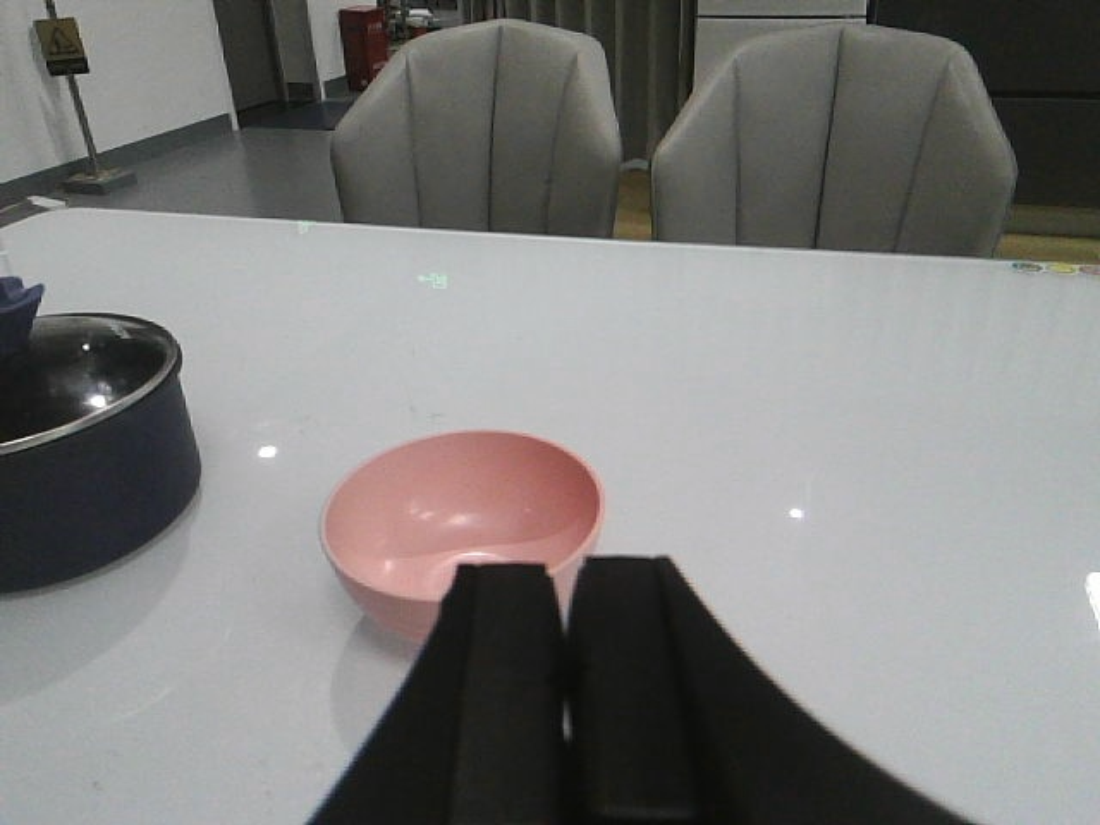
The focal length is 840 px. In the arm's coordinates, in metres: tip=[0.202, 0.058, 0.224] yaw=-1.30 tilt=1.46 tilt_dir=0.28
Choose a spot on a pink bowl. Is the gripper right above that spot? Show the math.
Pink bowl: at (440, 502)
Spot straight below the gripper: (566, 625)
Offset right in the picture ≈ -0.075 m
Offset up in the picture ≈ 0.287 m
Picture right, in the arm's axes = (cos(yaw), sin(yaw)) = (cos(-1.30), sin(-1.30)) = (0.267, -0.964)
Picture up, in the arm's axes = (-sin(yaw), cos(yaw)) = (0.964, 0.267)
Move = offset right · picture right + offset up · picture up = -0.075 · (0.267, -0.964) + 0.287 · (0.964, 0.267) = (0.257, 0.149) m
Goal = tip + move = (0.202, 0.058) + (0.257, 0.149) = (0.459, 0.207) m
Distance to move = √(0.257² + 0.149²) = 0.297 m
Lined up (within 0.02 m)? 0.297 ≥ 0.02, so no
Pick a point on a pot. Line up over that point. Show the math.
Pot: at (97, 439)
Spot straight below the gripper: (566, 625)
Offset right in the picture ≈ -0.241 m
Offset up in the picture ≈ 0.282 m
Picture right, in the arm's axes = (cos(yaw), sin(yaw)) = (cos(-1.30), sin(-1.30)) = (0.267, -0.964)
Picture up, in the arm's axes = (-sin(yaw), cos(yaw)) = (0.964, 0.267)
Move = offset right · picture right + offset up · picture up = -0.241 · (0.267, -0.964) + 0.282 · (0.964, 0.267) = (0.208, 0.308) m
Goal = tip + move = (0.202, 0.058) + (0.208, 0.308) = (0.410, 0.366) m
Distance to move = √(0.208² + 0.308²) = 0.372 m
Lined up to begin with (within 0.02 m)? 0.372 ≥ 0.02, so no
